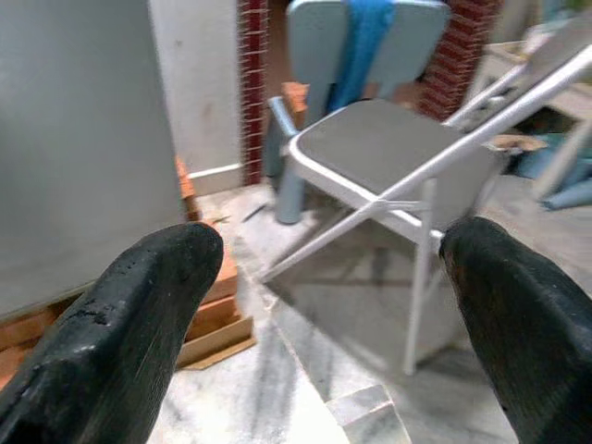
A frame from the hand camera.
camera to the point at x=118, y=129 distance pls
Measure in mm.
Roughly 543 millimetres.
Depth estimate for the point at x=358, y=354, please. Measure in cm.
About 85.0 centimetres.
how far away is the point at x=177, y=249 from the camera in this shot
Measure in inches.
I'd say 3.1 inches.
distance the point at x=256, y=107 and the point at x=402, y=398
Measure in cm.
approx 85.4 centimetres
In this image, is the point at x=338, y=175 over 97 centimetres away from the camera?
no
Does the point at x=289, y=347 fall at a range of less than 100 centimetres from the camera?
yes
